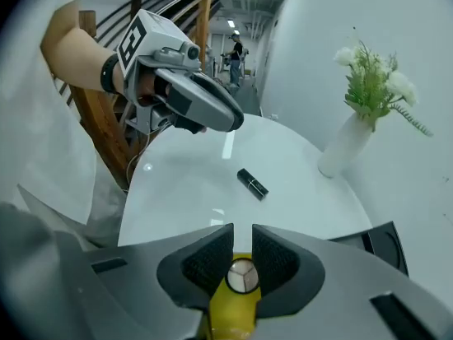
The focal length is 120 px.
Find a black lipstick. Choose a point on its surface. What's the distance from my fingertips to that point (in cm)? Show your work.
Where the fingertips would meet: at (237, 223), depth: about 10.7 cm
Black lipstick: at (252, 184), depth: about 24.1 cm
Ahead = object depth - fingertip depth = 24.1 - 10.7 = 13.4 cm
Right of the fingertips: about 2.2 cm
Down from the fingertips: about -1.5 cm
Distance = sqrt(ahead^2 + right^2 + down^2) = sqrt(13.4^2 + 2.2^2 + (-1.5)^2) = 13.7 cm
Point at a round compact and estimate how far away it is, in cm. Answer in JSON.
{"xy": [243, 277], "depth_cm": 13.0}
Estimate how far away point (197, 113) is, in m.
0.118
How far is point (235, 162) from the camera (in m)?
0.298
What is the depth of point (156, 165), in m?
0.253
